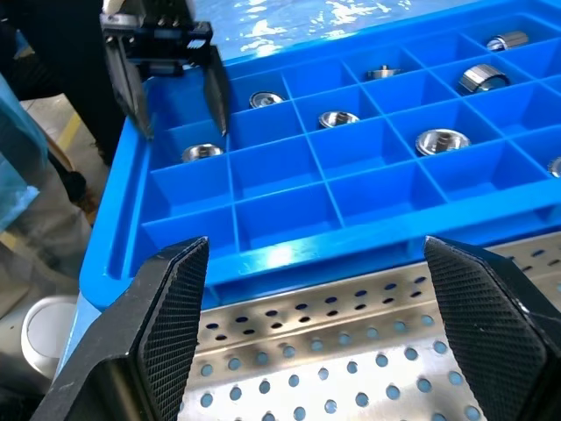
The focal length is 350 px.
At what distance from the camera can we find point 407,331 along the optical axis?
6.84 inches

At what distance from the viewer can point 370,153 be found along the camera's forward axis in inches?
9.39

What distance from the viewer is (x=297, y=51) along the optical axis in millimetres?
277

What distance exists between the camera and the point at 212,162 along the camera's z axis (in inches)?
8.63

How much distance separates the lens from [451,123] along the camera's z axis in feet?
0.765

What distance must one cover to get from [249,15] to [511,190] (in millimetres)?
524

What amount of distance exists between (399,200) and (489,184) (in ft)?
0.188

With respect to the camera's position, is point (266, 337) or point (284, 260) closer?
point (284, 260)

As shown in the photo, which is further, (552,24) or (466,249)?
(552,24)

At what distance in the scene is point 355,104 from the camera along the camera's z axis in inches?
10.28

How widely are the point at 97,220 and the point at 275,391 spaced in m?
0.123

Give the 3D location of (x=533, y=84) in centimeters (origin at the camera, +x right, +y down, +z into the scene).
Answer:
(17.0, -8.5, 22.4)

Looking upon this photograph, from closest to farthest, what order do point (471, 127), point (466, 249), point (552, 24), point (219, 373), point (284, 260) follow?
point (466, 249), point (284, 260), point (219, 373), point (471, 127), point (552, 24)

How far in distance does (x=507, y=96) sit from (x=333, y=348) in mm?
199

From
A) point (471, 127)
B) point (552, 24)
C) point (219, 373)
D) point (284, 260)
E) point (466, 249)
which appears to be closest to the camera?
point (466, 249)

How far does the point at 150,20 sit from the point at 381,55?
183mm

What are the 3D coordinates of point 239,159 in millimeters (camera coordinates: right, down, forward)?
(-23, -35, 223)

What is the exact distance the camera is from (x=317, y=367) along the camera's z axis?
0.170 metres

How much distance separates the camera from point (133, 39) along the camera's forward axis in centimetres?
23.5

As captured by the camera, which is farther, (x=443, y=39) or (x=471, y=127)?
(x=443, y=39)

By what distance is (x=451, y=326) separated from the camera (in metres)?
0.088

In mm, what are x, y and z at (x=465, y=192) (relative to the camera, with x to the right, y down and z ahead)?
(116, -13, 208)

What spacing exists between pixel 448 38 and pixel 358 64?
7.8 cm
